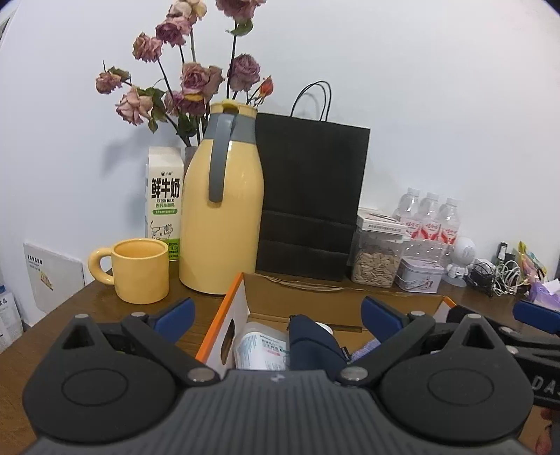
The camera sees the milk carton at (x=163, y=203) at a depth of 48 cm.
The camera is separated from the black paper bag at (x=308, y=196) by 52 cm.
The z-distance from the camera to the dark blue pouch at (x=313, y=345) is 23 cm.
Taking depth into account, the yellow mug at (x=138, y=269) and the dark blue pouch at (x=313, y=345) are 26 cm apart.
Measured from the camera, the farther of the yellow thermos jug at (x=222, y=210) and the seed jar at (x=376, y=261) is the seed jar.
